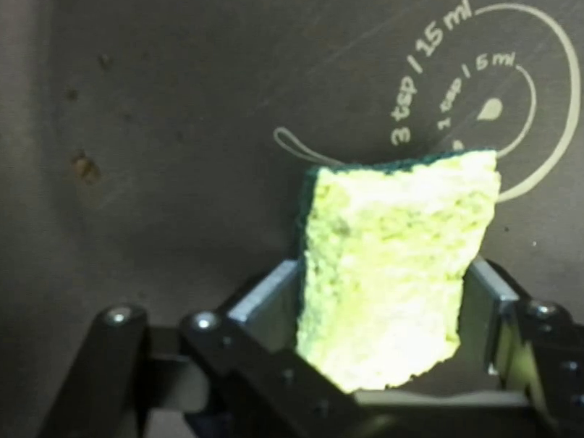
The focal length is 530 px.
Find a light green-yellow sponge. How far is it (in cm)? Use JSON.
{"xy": [396, 221], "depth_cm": 13.4}
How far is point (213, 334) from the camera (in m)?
0.115
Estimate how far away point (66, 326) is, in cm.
14.6
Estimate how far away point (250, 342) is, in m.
0.109
